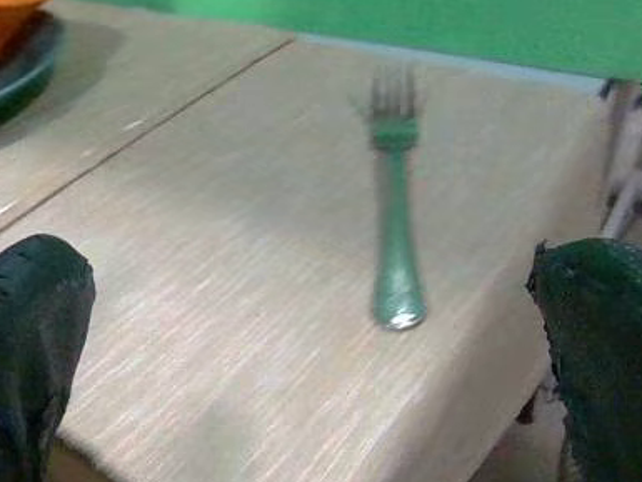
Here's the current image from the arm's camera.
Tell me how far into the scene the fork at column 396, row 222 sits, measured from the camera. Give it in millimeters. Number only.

301

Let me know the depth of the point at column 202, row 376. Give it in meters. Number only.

0.240

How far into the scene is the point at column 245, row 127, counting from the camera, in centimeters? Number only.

37.7

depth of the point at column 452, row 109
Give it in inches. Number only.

14.8

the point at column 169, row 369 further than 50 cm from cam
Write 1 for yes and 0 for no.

0

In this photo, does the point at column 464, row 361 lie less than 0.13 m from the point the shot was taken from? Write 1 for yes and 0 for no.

0

